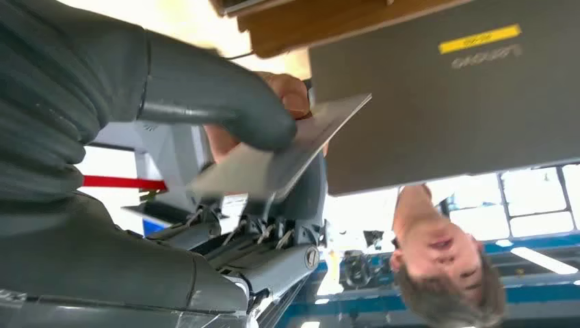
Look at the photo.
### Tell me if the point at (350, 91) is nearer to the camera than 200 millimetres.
No

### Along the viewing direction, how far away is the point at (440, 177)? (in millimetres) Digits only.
296

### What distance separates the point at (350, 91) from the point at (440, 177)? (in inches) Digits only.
5.2

